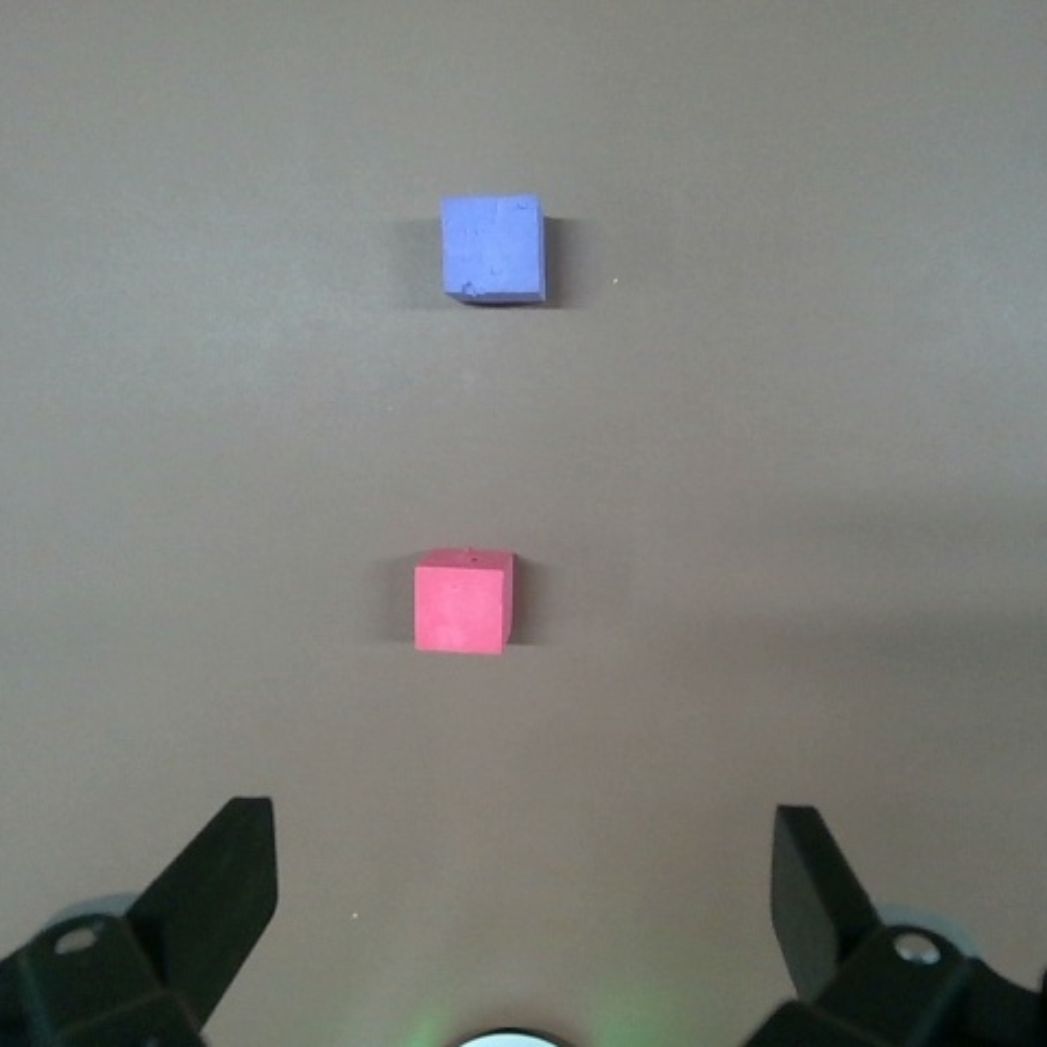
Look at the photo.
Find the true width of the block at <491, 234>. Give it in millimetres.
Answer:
Around 63mm
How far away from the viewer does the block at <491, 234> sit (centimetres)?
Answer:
Around 53.0cm
